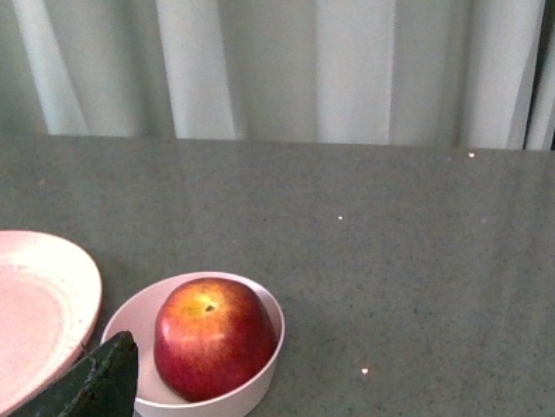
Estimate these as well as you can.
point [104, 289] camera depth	491 millimetres
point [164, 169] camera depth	673 millimetres
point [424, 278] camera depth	479 millimetres
